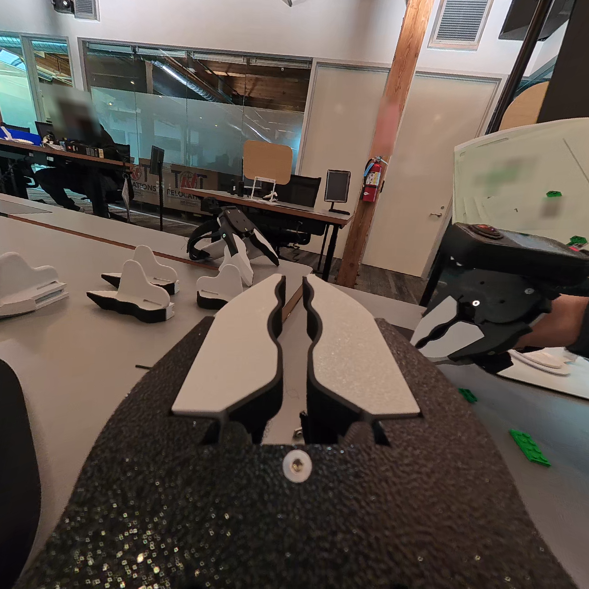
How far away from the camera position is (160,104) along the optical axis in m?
3.831

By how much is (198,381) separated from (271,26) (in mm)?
4519

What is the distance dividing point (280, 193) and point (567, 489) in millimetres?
2741

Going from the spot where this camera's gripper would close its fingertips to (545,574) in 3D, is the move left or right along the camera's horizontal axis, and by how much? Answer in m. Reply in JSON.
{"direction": "right", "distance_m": 0.041}

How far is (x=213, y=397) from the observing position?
0.067 m

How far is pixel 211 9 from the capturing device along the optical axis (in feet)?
10.401

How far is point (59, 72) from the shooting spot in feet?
13.406

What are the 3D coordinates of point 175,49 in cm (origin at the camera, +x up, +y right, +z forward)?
(348.2, -168.5, 351.3)

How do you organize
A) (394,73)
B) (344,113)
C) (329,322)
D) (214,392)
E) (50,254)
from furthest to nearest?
(344,113) > (394,73) > (50,254) > (329,322) > (214,392)

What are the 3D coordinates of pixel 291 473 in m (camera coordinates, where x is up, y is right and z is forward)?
(-0.037, -0.001, 0.052)

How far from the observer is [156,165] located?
9.802ft

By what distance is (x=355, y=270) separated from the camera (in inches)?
98.70

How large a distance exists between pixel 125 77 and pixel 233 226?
210.07 inches

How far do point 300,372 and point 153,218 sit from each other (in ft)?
16.242

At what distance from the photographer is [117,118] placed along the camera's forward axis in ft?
13.356

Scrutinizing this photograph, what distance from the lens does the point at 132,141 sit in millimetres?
4153

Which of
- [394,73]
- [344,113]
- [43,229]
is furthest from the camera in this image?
[344,113]

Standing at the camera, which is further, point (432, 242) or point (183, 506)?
point (432, 242)

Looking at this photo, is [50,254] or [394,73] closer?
[50,254]

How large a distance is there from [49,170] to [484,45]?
15.396 ft

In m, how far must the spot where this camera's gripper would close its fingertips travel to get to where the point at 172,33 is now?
5.092

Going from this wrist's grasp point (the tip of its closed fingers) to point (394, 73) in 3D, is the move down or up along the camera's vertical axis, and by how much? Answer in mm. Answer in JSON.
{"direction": "up", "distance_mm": 1730}

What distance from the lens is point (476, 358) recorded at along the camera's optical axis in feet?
0.840

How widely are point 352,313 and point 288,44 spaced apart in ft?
14.249

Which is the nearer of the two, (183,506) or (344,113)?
(183,506)

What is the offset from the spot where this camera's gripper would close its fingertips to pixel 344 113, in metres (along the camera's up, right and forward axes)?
(2.367, 0.663, 3.103)

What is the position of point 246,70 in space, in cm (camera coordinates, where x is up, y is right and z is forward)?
(307.3, -66.4, 339.4)
